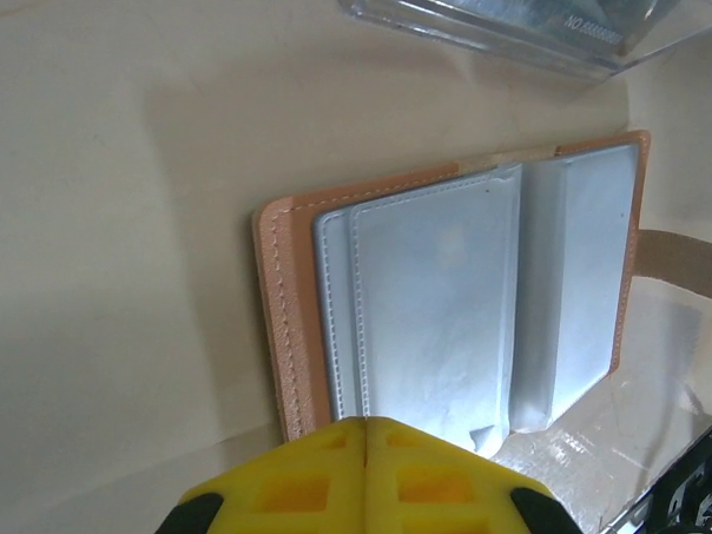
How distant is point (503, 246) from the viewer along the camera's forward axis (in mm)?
131

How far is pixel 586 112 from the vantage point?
0.156 meters

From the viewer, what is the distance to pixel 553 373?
6.32 inches

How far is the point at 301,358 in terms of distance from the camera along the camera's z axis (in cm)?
10.7

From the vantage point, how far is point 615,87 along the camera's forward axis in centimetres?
16.2

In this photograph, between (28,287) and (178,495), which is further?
(178,495)

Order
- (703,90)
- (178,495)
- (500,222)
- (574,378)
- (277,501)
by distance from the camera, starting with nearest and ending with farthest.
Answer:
(277,501), (178,495), (500,222), (574,378), (703,90)

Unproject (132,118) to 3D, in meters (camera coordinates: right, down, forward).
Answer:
(-0.039, -0.026, 0.080)

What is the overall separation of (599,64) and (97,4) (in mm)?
149

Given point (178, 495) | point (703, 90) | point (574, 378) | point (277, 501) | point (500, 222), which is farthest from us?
point (703, 90)

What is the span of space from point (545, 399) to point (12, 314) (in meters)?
0.155

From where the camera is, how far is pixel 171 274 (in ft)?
0.296

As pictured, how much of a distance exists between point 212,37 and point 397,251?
0.193 ft

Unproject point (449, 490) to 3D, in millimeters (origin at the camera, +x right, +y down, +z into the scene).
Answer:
(15, 35, 71)

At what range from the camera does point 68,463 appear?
0.088 metres

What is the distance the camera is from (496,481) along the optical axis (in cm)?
6.5

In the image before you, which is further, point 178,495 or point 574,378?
point 574,378

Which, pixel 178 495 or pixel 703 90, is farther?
pixel 703 90

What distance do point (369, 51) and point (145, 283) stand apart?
0.069 metres

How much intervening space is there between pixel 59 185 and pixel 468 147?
0.097m

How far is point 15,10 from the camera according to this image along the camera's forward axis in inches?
2.69

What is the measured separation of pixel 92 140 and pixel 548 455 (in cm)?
20.7

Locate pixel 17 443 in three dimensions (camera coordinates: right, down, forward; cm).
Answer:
(-6.0, 3.2, 8.2)
